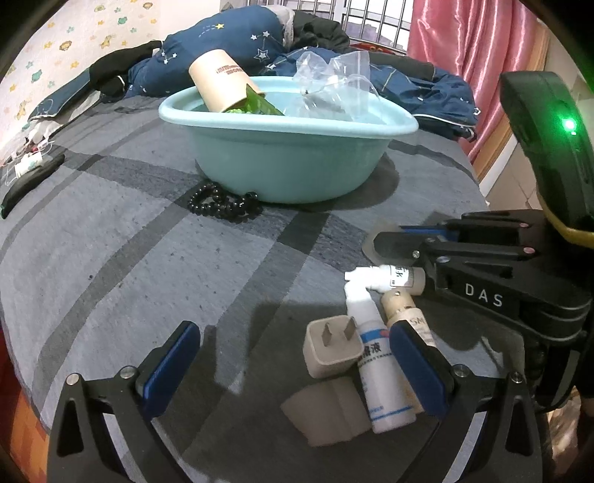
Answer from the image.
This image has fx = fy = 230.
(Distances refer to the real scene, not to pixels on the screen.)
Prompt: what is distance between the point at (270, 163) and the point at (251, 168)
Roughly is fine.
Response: I'd say 2 centimetres.

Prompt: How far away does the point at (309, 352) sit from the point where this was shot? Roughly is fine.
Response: Close to 11 centimetres.

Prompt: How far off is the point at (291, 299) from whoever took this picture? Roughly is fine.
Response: Roughly 15 centimetres.

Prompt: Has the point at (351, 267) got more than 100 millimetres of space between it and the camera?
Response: Yes

